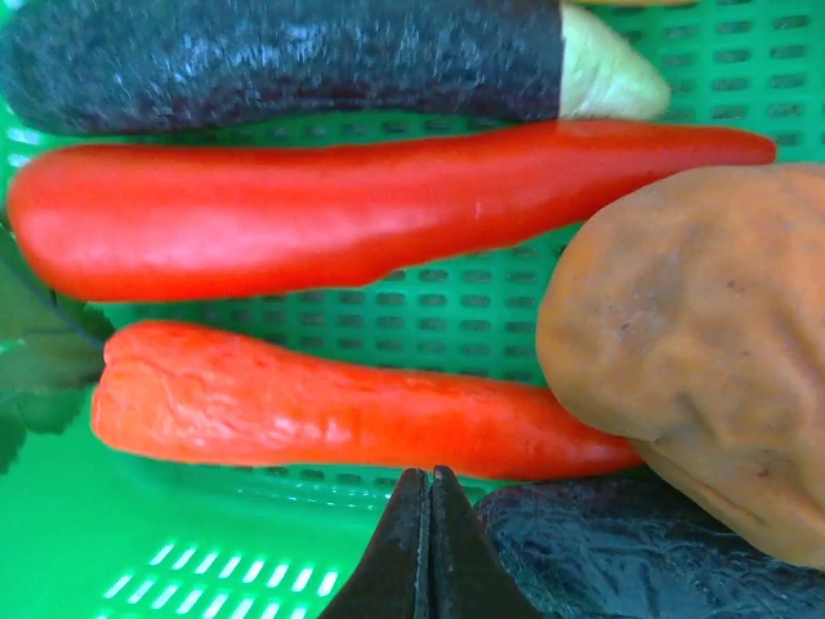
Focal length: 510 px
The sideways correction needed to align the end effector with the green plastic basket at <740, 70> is 3.0 inches right.
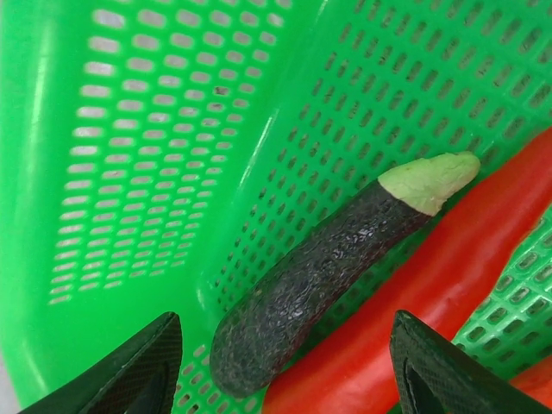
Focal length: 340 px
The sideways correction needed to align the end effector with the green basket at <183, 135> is 1.7 inches left.
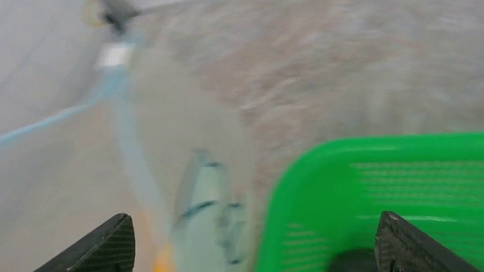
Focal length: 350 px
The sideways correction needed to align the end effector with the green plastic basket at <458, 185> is 6.5 inches right.
